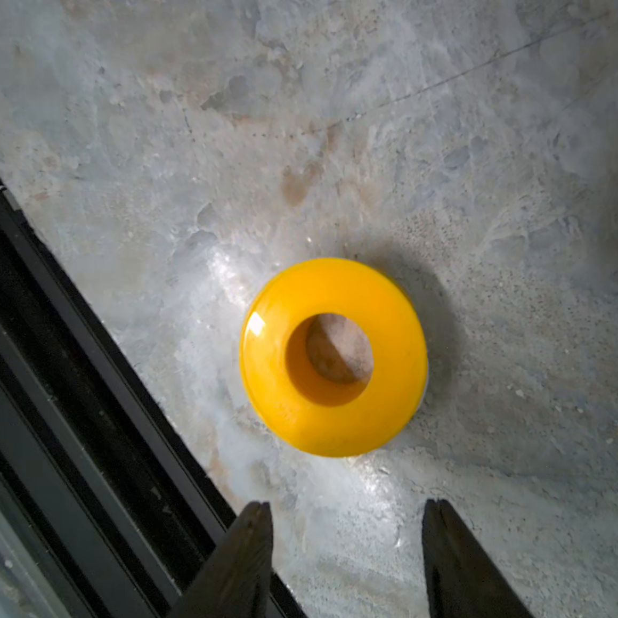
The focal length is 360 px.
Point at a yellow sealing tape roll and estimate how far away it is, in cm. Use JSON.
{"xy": [334, 420], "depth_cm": 11.1}
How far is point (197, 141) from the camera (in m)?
0.13
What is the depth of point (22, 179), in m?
0.14
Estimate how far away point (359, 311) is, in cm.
10.6
